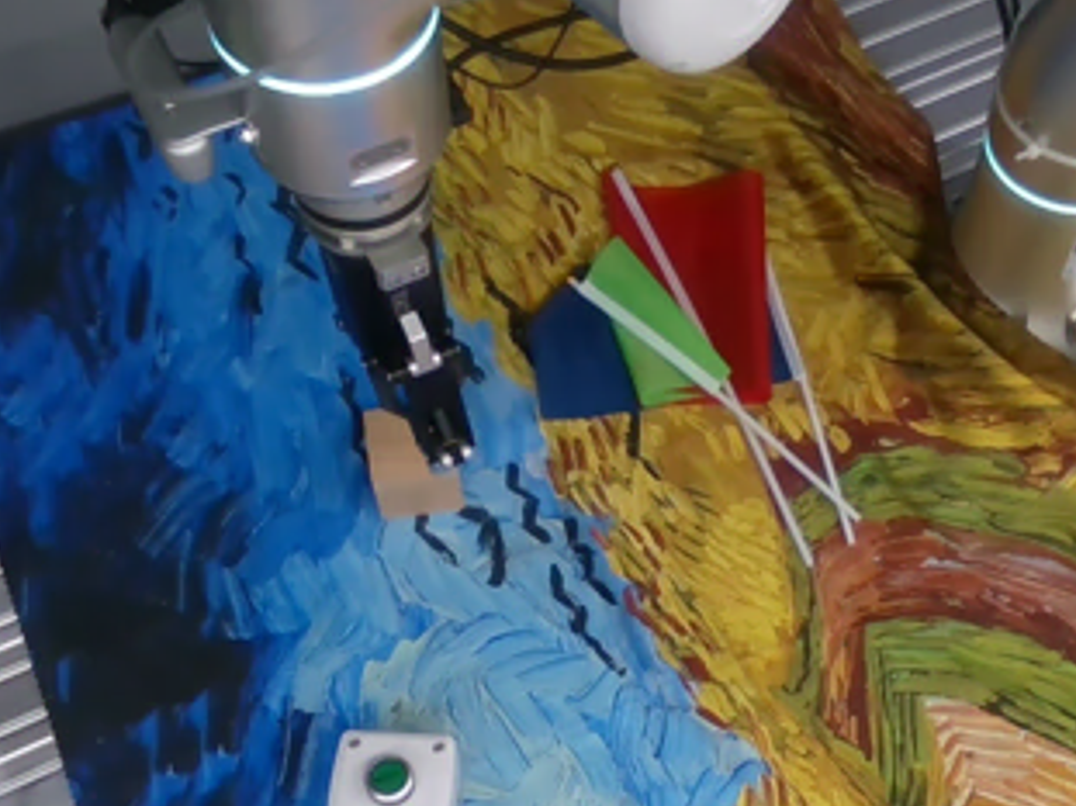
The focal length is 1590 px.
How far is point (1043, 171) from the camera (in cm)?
106.6
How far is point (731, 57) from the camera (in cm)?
66.8
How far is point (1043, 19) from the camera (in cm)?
99.8
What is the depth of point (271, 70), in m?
0.675
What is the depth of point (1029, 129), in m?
1.049
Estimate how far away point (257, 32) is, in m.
0.657
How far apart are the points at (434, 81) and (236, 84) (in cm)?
8.8
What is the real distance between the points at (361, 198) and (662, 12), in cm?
19.2
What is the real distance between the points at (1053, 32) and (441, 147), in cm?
43.9
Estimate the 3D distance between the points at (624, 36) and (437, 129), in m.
0.134
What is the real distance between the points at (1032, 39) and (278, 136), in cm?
52.4
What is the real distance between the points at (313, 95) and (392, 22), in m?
0.049
